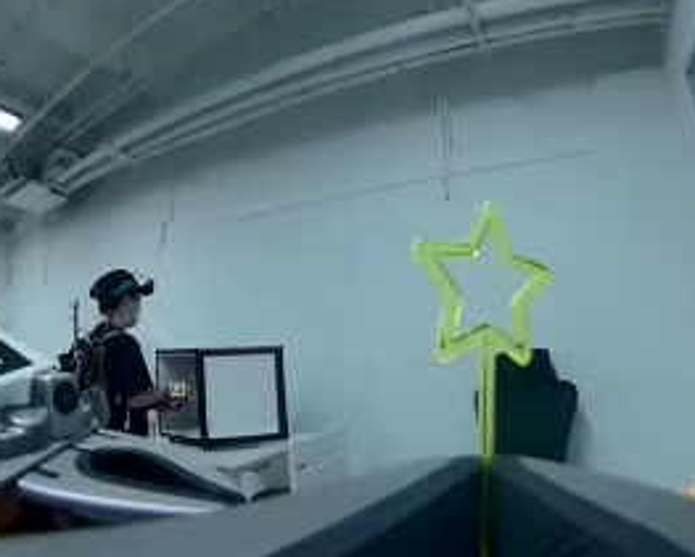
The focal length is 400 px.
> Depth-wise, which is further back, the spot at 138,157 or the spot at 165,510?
spot at 138,157
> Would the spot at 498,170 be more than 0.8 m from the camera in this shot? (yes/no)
yes
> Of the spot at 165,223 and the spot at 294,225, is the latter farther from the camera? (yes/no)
no
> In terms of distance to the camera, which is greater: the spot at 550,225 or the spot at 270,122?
spot at 270,122
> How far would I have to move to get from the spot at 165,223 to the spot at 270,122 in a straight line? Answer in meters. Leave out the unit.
1.25
